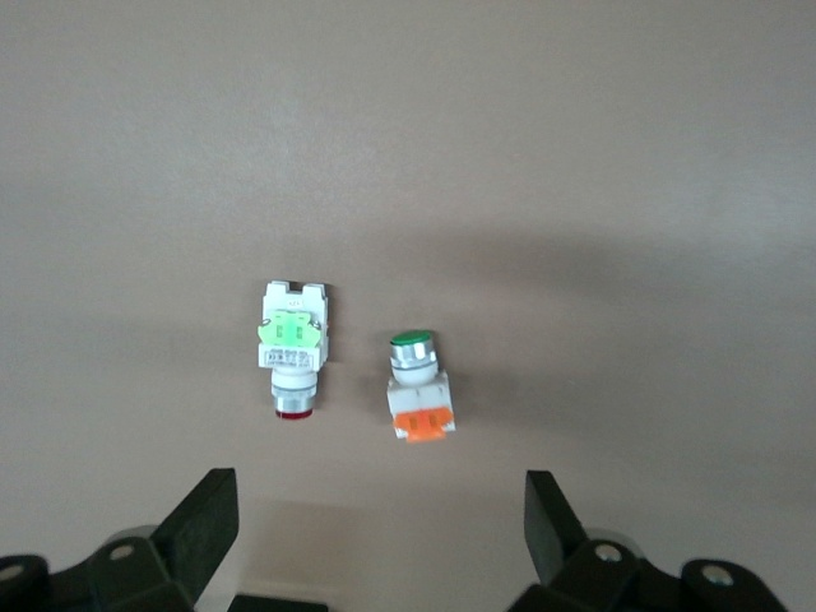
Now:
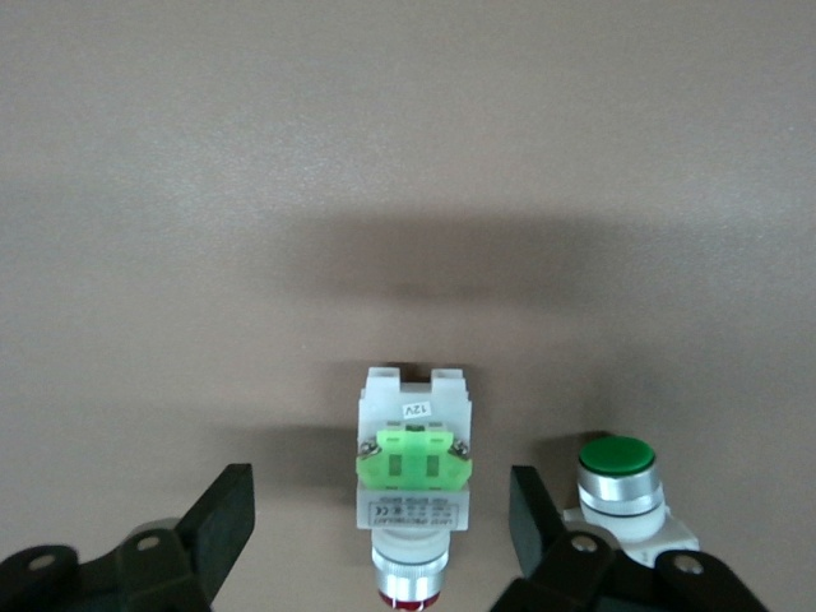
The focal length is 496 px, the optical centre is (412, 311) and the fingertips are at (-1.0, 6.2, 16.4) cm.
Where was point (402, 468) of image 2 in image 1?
[283, 333]
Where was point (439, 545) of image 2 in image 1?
[306, 380]
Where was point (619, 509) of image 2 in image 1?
[408, 365]
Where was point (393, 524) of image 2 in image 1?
[278, 365]
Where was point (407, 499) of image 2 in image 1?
[285, 350]
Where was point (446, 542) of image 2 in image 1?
[314, 381]
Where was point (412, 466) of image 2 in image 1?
[288, 332]
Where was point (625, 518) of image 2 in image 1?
[412, 370]
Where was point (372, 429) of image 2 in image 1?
[268, 311]
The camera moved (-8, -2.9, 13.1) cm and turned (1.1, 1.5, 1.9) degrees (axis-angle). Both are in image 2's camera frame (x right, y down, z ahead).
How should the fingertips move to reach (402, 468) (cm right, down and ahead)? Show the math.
Same point in image 1: (283, 333)
Lens distortion: small
Without the rotation = (283, 333) rotated by (-1.1, -1.5, -1.9) degrees = (270, 347)
Disparity in x = 270 − 402 = -132 px
Pixels from centre = 270 − 412 = -142 px
Depth = (focal length × move right − pixels from centre × move ahead) / disparity = (496 × (-8) − (-142) × 13.1) / (-132) = (-3968 − (-1860.2)) / (-132) = -2107.8 / (-132) = 16.0 cm
Right of the camera = (x − centre x) × depth / focal length = (402 − 412) × 16.0 / 496 = -0.3 cm
Down from the camera = (y − centre y) × depth / focal length = (468 − 311) × 16.0 / 496 = 5.1 cm
Offset = (right, down, depth) − fingertips = (-0.3, 5.1, 16.0) − (-1.0, 6.2, 16.4) = (0.7, -1.1, -0.4) cm
If I closed now, would that point be between the fingertips? maybe
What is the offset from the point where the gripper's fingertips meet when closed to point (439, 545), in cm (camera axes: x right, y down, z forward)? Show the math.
Same point in image 1: (306, 380)
Lens distortion: small
Without the rotation = (306, 380) rotated by (-1.1, -1.5, -1.9) degrees = (295, 394)
Disparity in y = 394 − 545 = -151 px
Pixels from centre = 394 − 311 = 83 px
Depth = (focal length × move down − pixels from centre × move ahead) / disparity = (496 × (-2.9) − 83 × 13.1) / (-151) = (-1438.4 − 1087.3) / (-151) = -2525.7 / (-151) = 16.7 cm
Right of the camera = (x − centre x) × depth / focal length = (439 − 412) × 16.7 / 496 = 0.9 cm
Down from the camera = (y − centre y) × depth / focal length = (545 − 311) × 16.7 / 496 = 7.9 cm
Offset = (right, down, depth) − fingertips = (0.9, 7.9, 16.7) − (-1.0, 6.2, 16.4) = (1.9, 1.7, 0.3) cm
If I closed now, would that point be between the fingertips? no
